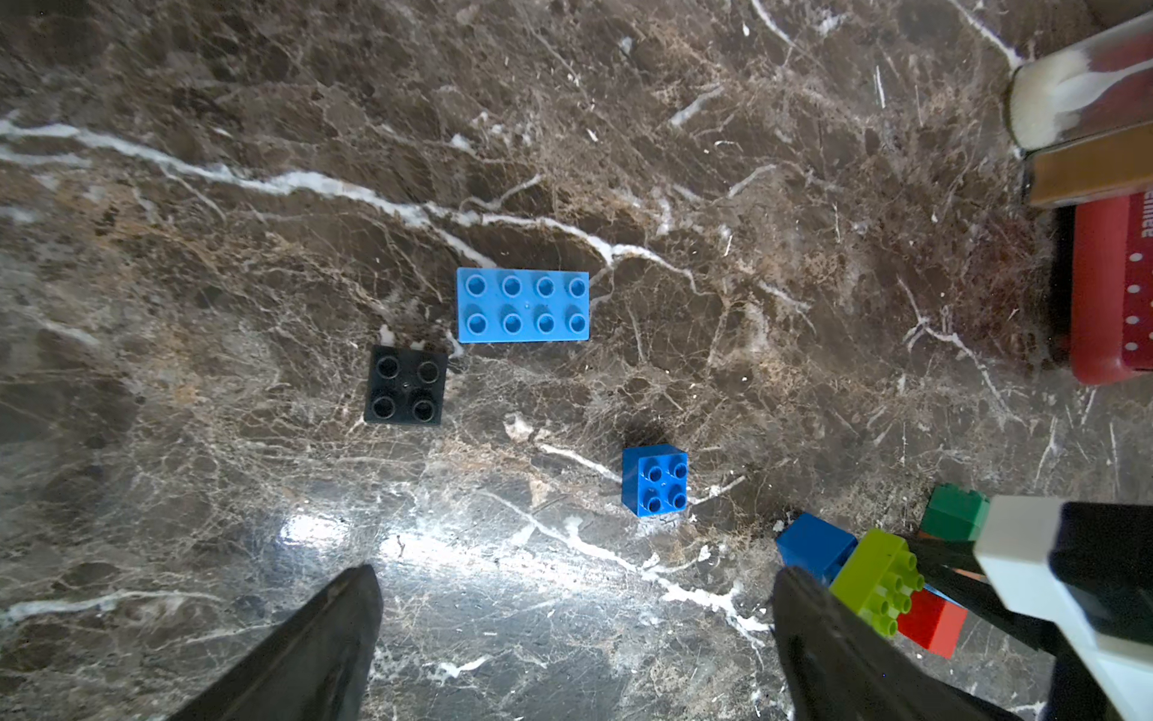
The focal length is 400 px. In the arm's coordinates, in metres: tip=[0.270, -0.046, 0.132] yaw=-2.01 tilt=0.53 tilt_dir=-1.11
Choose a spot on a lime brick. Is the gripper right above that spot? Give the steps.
Lime brick: pixel (878, 579)
Spot straight below the gripper: (489, 448)
Offset right in the picture: about 0.207 m
Offset up in the picture: about -0.074 m
Picture right, in the arm's axes = (cos(yaw), sin(yaw)) = (cos(-2.01), sin(-2.01)) = (-0.425, -0.905)
Picture up, in the arm's axes = (-sin(yaw), cos(yaw)) = (0.905, -0.425)
Move = offset right * picture right + offset up * picture up = 0.207 * (-0.425, -0.905) + (-0.074) * (0.905, -0.425) = (-0.155, -0.156) m
Goal = tip + move = (0.270, -0.046) + (-0.155, -0.156) = (0.115, -0.202) m
Length of the move = sqrt((-0.155)^2 + (-0.156)^2) = 0.220 m
Lined up (within 0.02 m)? 0.220 >= 0.02, so no
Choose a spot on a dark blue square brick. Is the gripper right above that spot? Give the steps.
Dark blue square brick: pixel (814, 547)
Spot straight below the gripper: (489, 448)
Offset right in the picture: about 0.209 m
Offset up in the picture: about -0.076 m
Picture right, in the arm's axes = (cos(yaw), sin(yaw)) = (cos(-2.01), sin(-2.01)) = (-0.425, -0.905)
Picture up, in the arm's axes = (-sin(yaw), cos(yaw)) = (0.905, -0.425)
Move = offset right * picture right + offset up * picture up = 0.209 * (-0.425, -0.905) + (-0.076) * (0.905, -0.425) = (-0.158, -0.157) m
Goal = tip + move = (0.270, -0.046) + (-0.158, -0.157) = (0.112, -0.203) m
Length of the move = sqrt((-0.158)^2 + (-0.157)^2) = 0.223 m
Lined up (within 0.02 m)? 0.223 >= 0.02, so no
